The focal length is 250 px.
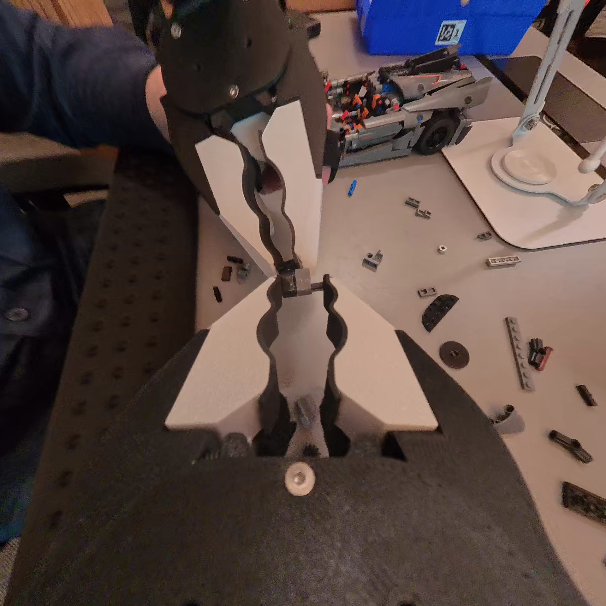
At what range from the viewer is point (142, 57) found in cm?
26.0

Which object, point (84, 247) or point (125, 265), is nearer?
point (125, 265)

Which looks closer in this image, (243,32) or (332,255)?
(243,32)

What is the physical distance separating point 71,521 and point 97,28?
426mm

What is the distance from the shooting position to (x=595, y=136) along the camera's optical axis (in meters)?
0.359

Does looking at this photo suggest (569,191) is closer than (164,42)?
No

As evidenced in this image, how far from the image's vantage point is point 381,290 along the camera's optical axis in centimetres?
25.0

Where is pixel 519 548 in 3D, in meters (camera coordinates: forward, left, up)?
(0.044, -0.038, -0.043)

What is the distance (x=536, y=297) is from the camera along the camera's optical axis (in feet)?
0.804

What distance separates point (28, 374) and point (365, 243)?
35.4 centimetres

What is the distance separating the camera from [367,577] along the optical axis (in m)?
0.038

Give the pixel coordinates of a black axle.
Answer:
[317, 287]

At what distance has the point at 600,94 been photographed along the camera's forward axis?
0.409m

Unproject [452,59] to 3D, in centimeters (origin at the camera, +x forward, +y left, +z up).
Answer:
(29.9, -17.6, 28.6)

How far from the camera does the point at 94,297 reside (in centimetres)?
22.6

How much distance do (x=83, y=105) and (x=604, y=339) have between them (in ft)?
1.843

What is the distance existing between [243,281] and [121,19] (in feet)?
10.569

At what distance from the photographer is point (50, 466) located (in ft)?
0.553
